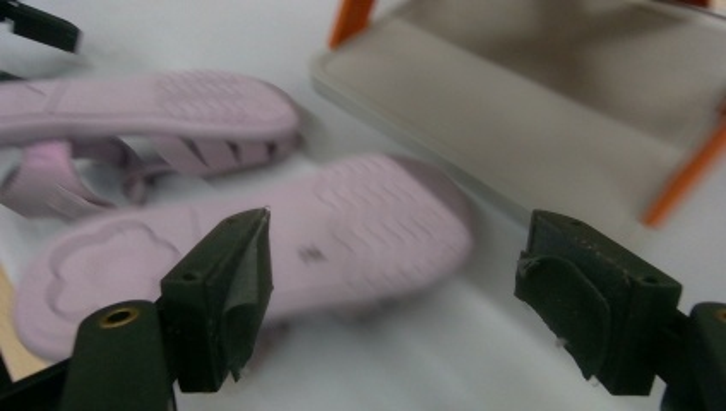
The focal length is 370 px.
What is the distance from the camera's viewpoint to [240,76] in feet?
0.766

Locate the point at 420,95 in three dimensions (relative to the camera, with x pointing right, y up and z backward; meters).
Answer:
(0.040, 0.075, -0.255)

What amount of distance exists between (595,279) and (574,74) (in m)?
0.237

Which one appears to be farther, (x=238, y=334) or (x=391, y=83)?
(x=391, y=83)

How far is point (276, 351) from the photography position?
0.177m

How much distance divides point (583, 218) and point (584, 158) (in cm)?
4.4

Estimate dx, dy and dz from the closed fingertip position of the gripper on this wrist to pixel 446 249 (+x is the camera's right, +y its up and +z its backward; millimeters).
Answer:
(36, -17, -87)

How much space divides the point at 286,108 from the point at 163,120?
0.219 ft

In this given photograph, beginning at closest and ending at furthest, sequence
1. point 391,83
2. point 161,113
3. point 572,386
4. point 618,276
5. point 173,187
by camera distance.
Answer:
point 618,276 → point 572,386 → point 161,113 → point 173,187 → point 391,83

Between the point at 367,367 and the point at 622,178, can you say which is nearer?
the point at 367,367

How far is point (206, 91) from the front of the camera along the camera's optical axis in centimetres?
21.3

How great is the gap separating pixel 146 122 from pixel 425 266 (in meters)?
0.163

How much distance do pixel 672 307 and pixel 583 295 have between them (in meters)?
0.015

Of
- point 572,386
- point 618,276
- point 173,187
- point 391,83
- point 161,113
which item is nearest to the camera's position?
point 618,276

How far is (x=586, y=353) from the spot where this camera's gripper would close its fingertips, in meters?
0.057

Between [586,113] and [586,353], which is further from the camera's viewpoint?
[586,113]

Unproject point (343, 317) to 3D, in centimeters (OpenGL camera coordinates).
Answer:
(-0.9, -5.6, -18.4)

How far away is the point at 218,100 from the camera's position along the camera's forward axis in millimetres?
210

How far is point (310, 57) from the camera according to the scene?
0.300 metres

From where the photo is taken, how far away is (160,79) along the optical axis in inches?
8.44

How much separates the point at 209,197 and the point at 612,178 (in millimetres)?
236

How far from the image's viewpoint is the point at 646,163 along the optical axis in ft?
0.698

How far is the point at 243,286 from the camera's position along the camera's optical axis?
80mm

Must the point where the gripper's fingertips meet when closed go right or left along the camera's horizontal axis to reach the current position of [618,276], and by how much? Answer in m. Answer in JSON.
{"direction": "right", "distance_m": 0.039}

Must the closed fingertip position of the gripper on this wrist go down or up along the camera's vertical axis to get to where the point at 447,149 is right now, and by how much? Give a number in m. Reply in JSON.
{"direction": "up", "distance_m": 0.040}

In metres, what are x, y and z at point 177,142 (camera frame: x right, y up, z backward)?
(-0.099, 0.033, -0.199)

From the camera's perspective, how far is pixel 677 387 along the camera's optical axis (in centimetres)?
6.4
